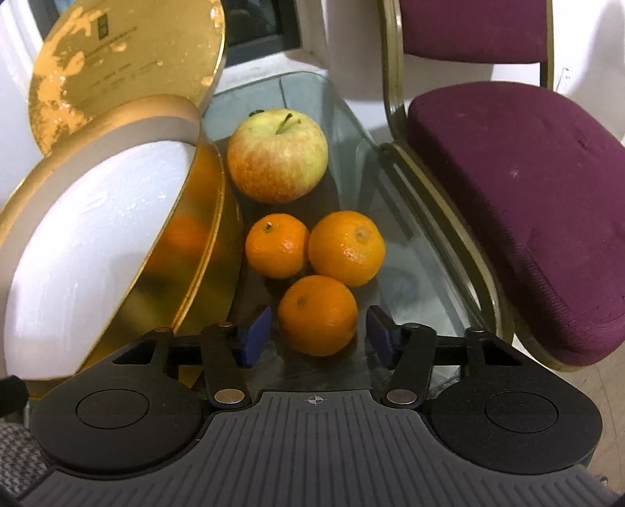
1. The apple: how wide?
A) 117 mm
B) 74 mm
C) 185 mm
B)
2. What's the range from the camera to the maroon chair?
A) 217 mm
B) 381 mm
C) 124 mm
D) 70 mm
A)
